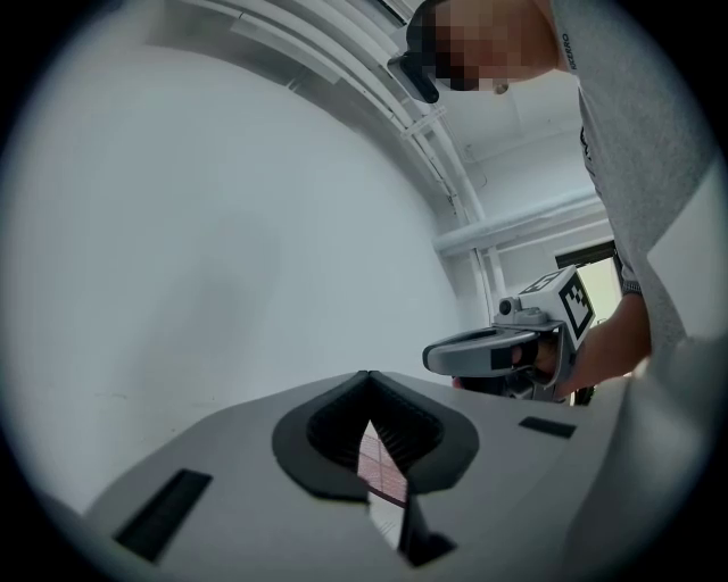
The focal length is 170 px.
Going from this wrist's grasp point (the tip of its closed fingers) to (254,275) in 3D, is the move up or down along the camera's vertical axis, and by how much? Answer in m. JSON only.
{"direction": "up", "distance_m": 0.086}

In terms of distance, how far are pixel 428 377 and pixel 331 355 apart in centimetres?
81.7

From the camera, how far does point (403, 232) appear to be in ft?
3.896

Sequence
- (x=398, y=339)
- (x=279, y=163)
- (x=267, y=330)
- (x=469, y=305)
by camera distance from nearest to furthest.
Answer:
1. (x=267, y=330)
2. (x=279, y=163)
3. (x=398, y=339)
4. (x=469, y=305)

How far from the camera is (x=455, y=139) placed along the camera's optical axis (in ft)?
5.193

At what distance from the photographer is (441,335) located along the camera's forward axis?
1.309 meters

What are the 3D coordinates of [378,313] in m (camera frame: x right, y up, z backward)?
(0.068, -0.125, -0.809)

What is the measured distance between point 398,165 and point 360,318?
1586 millimetres

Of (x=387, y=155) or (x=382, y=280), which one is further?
(x=387, y=155)

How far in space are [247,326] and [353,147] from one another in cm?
124.3

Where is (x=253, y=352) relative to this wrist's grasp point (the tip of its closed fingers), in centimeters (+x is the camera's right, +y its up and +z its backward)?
(-30.5, -12.4, -28.7)

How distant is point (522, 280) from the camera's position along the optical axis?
1.434m

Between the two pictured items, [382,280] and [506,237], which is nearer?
[382,280]

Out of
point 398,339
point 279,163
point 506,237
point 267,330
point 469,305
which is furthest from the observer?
point 469,305

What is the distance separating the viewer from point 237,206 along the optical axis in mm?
430

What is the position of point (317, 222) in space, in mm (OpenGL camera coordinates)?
(-186, 263, -657)

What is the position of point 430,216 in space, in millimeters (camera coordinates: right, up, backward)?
(741, 788, -1764)

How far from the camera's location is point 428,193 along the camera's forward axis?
1938 mm

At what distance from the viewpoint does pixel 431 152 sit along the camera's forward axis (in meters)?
1.279

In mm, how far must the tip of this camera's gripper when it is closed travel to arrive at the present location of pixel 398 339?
830

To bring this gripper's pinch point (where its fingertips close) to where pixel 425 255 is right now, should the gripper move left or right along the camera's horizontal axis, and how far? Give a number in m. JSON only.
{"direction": "right", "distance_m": 0.519}

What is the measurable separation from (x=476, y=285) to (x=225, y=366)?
2.122 meters

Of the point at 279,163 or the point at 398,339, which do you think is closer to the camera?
the point at 279,163

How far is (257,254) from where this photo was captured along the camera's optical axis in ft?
1.514

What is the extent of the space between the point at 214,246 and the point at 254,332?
10.26 inches

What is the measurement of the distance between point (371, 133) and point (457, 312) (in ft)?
6.565

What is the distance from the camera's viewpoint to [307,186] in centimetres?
65.0
